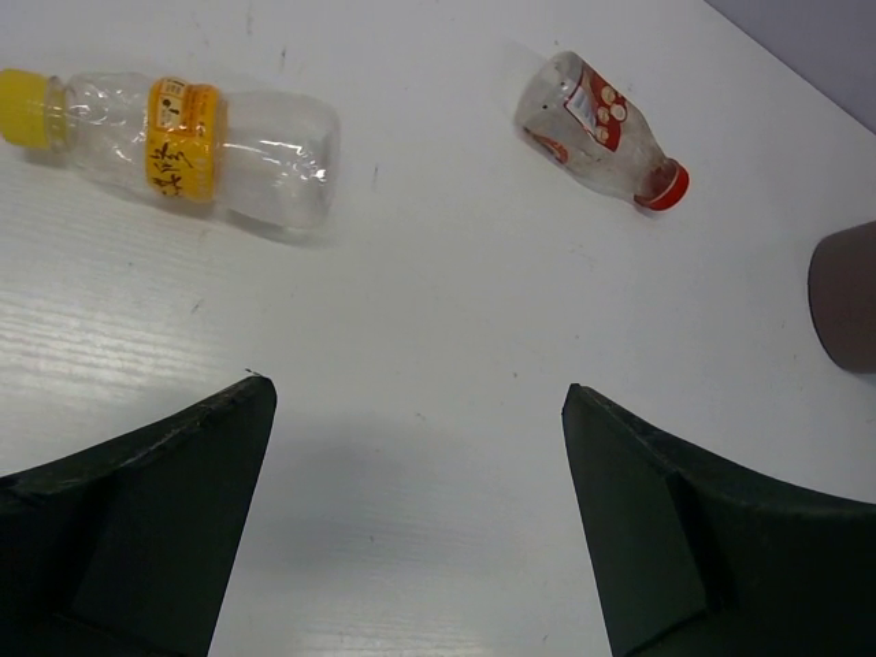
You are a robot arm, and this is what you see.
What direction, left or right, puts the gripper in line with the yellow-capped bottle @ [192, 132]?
Left.
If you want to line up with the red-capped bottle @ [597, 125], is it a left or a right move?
Right.
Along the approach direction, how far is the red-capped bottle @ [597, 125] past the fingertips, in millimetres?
About 269 mm.
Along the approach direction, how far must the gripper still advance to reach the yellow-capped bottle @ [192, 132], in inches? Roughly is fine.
About 5 in.
